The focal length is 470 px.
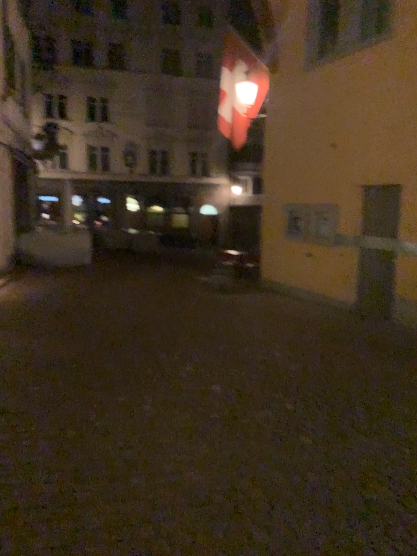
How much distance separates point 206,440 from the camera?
3.26 meters

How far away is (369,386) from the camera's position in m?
4.44

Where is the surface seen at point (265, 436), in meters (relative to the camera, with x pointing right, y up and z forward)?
(0.41, -1.18, 3.35)

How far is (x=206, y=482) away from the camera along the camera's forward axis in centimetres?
276

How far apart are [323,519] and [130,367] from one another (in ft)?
8.85

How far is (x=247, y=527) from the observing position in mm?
2383

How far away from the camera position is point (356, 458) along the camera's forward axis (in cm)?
309

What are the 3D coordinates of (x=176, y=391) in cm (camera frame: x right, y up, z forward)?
(-28, -106, 414)

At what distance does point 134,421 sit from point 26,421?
0.80 metres

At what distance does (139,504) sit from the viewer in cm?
255

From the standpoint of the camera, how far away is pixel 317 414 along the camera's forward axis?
375cm

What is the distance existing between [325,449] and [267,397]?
93cm

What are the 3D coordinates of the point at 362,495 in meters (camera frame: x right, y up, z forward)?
(0.89, -1.28, 2.67)

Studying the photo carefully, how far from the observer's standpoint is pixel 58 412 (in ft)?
11.9

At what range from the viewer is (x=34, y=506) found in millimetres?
2498
